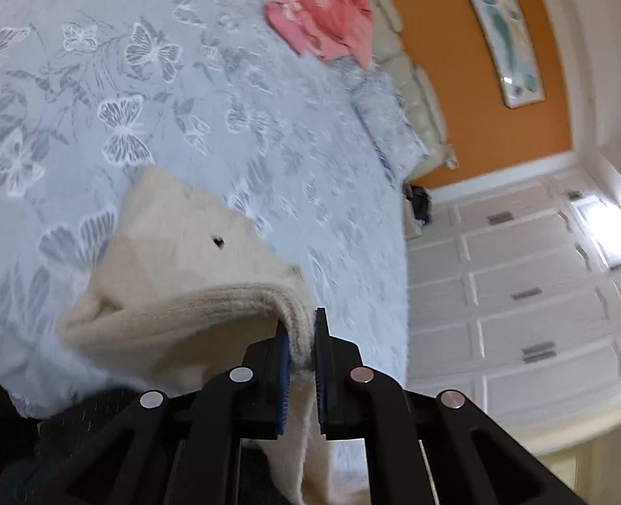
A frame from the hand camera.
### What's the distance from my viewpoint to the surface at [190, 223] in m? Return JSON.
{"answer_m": 0.36}

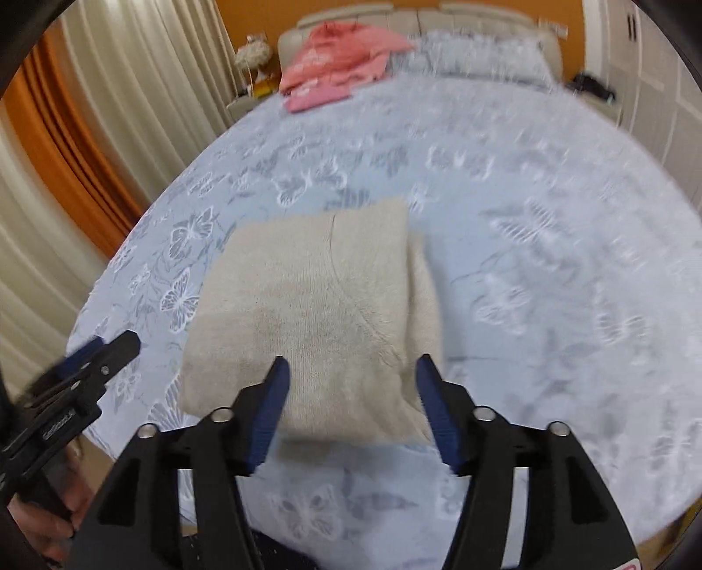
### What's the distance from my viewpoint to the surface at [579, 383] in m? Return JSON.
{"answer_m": 0.21}

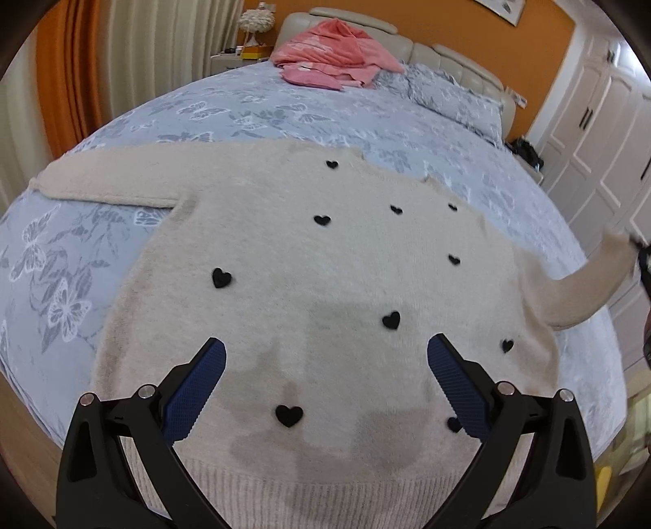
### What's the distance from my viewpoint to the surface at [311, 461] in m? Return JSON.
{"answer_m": 0.14}

